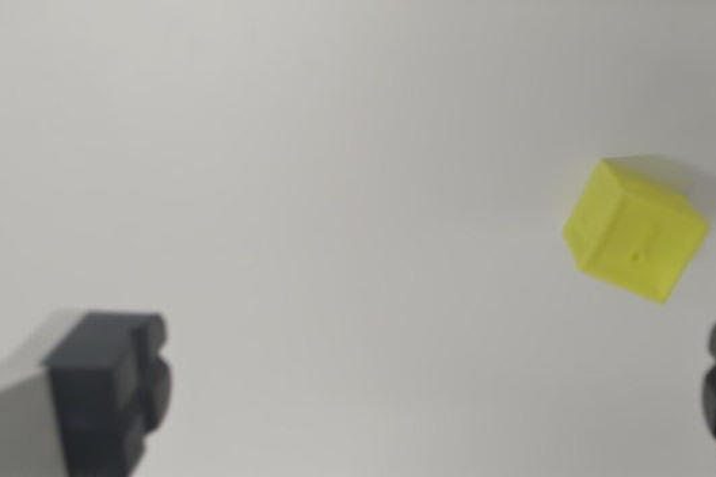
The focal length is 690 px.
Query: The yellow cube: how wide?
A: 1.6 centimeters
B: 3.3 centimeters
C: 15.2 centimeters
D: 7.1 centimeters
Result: D
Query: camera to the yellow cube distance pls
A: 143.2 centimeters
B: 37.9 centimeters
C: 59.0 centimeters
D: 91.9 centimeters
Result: B
